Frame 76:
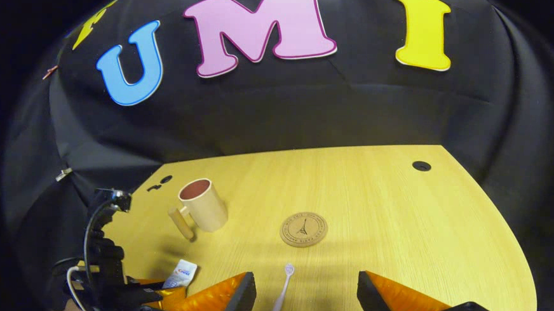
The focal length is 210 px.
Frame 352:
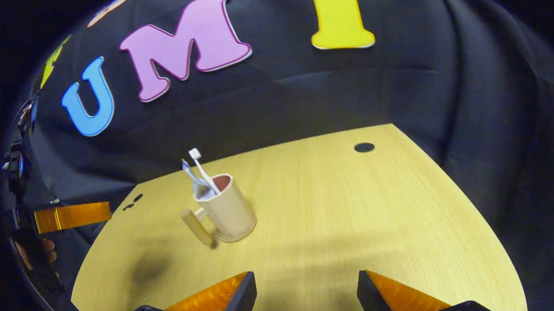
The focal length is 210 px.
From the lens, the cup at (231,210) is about 0.315 m away.
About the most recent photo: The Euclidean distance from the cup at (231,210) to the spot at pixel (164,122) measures 0.455 m.
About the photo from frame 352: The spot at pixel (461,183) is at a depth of 0.422 m.
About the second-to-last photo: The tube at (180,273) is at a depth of 0.289 m.
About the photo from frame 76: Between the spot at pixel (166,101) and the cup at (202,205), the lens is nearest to the cup at (202,205).
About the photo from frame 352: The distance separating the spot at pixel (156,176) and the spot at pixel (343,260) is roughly 0.794 m.
